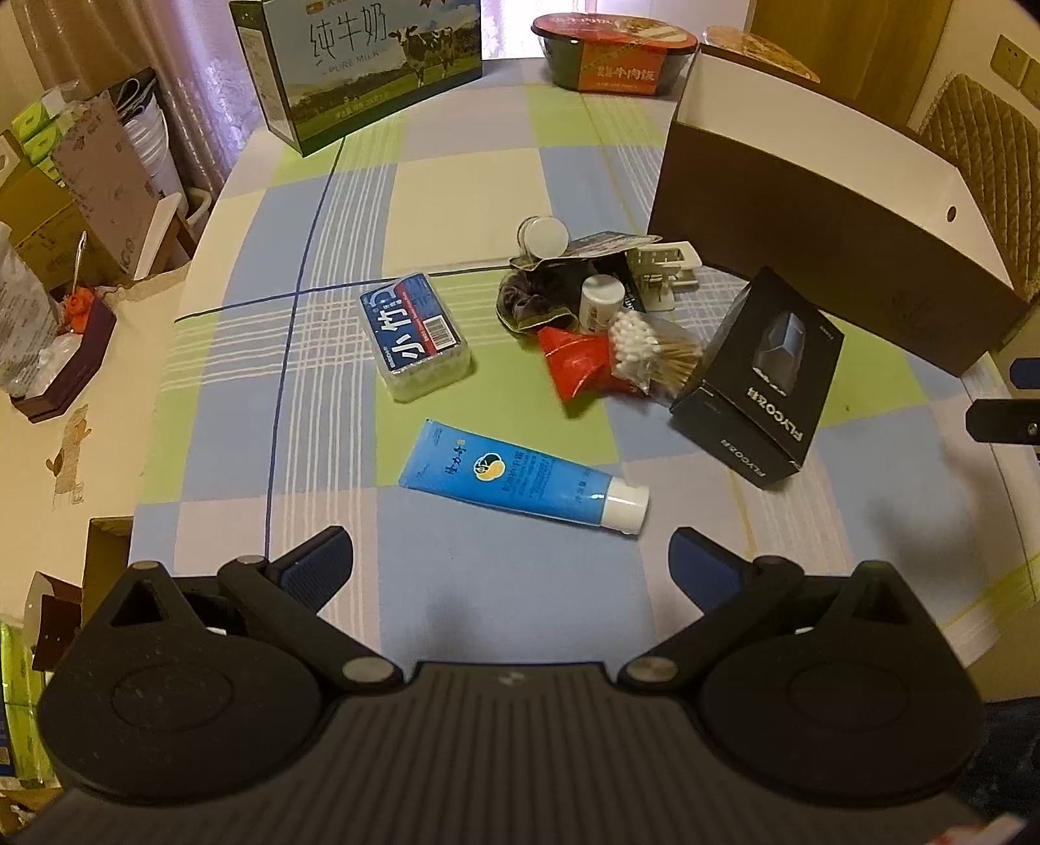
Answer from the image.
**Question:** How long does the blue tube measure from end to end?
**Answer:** 137 mm

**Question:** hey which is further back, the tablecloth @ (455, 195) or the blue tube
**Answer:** the tablecloth

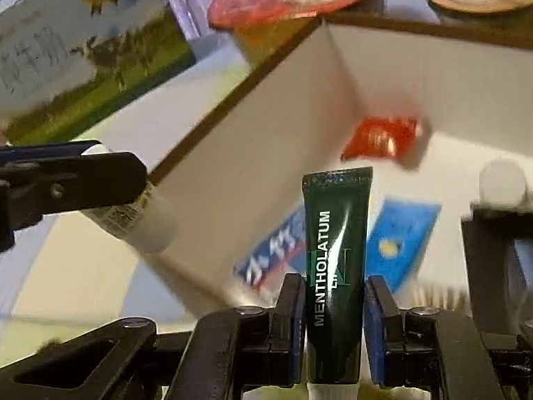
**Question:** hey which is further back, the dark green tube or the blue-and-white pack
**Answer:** the blue-and-white pack

